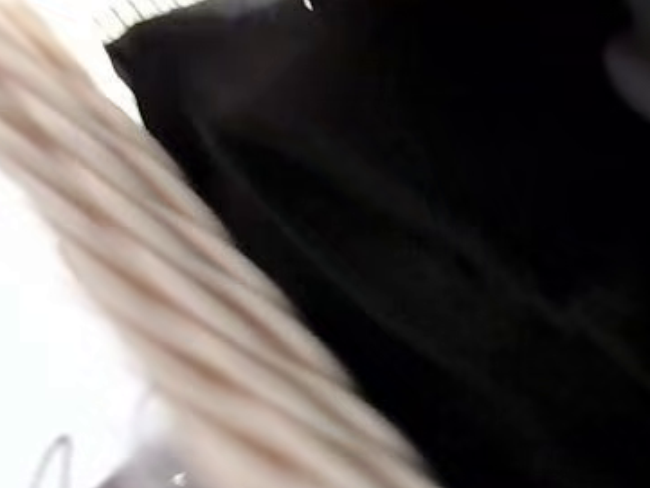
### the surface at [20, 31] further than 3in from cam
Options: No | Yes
Yes

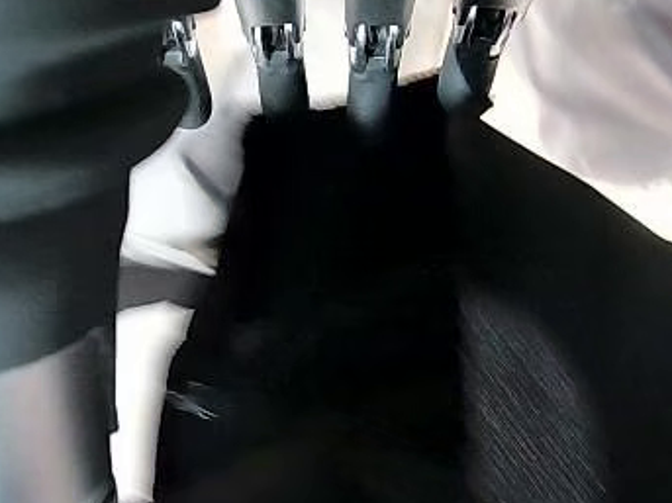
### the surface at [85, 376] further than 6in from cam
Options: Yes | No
No

